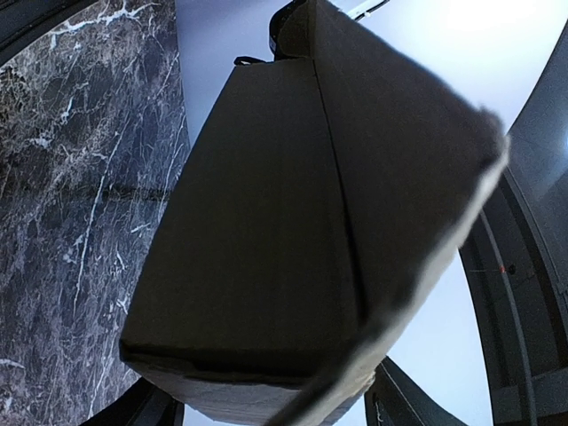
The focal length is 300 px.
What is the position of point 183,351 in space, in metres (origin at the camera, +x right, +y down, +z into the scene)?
(-0.016, 0.024, 0.048)

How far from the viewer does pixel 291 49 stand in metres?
0.290

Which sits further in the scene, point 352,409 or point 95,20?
point 352,409

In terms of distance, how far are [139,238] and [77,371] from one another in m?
0.253

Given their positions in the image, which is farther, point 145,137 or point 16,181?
point 145,137

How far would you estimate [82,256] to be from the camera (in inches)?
11.76

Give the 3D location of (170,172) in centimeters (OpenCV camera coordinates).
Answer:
(-22.7, -9.0, 62.9)

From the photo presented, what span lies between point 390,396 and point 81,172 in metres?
0.342

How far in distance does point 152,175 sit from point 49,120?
0.983 ft

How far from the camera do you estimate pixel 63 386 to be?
236 mm

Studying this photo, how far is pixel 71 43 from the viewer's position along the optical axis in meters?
0.221

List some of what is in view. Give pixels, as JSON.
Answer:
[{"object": "box", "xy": [267, 240]}]

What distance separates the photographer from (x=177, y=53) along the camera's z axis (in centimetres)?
55.2

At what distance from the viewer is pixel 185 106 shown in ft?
2.236

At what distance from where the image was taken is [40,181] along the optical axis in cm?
21.6

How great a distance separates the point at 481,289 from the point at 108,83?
349.2 centimetres

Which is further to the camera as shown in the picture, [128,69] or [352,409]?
[352,409]

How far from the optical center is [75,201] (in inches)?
11.09
